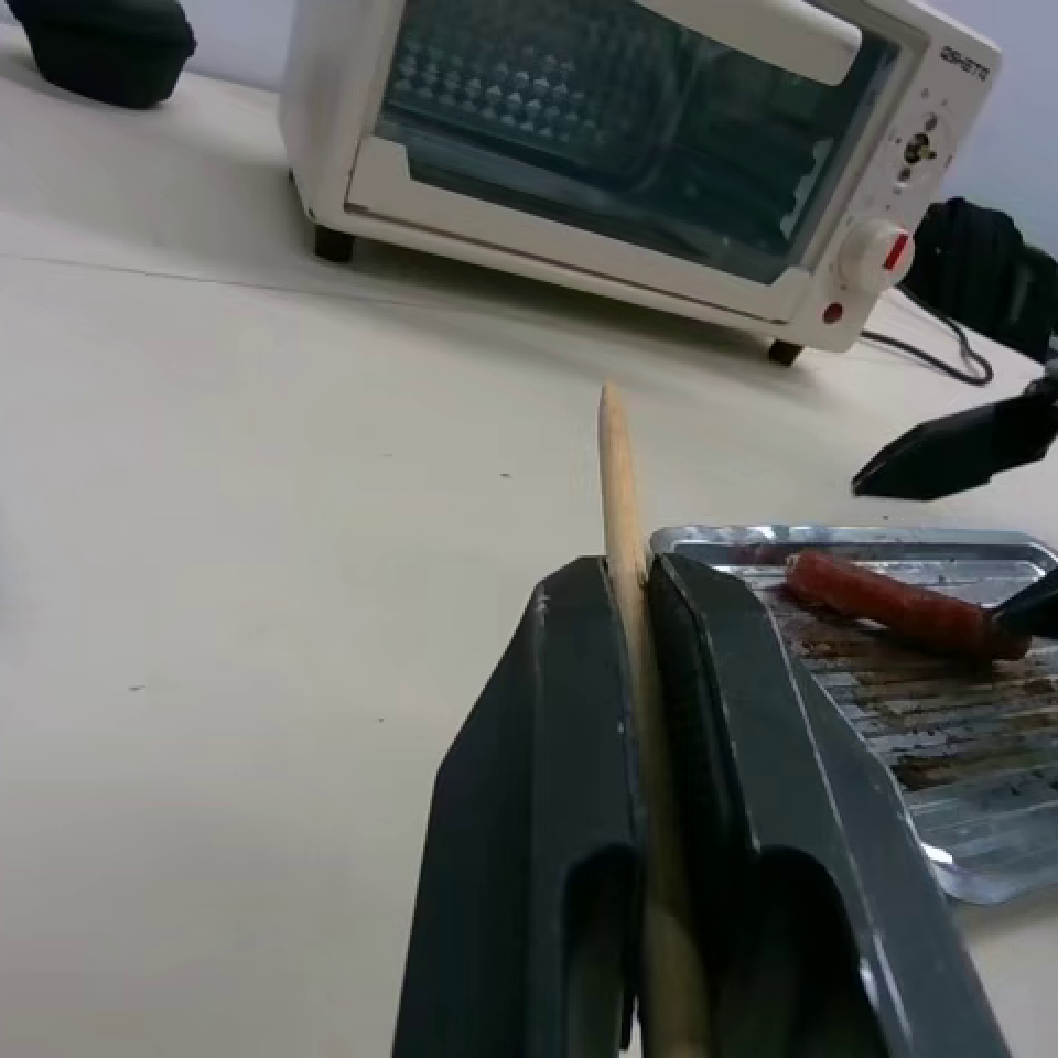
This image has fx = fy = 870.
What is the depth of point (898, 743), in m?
0.239
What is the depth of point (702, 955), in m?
0.064
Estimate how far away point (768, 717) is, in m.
0.067
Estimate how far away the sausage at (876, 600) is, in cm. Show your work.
Real size ≈ 8.0 cm
Endpoints: (788, 571), (1026, 651)
Apparent size = √((1026 − 788)² + (651 − 571)²) = 251 px
Distance from the camera = focal length × real size / apparent size = 870 × 8.0 / 251 = 27.7 cm
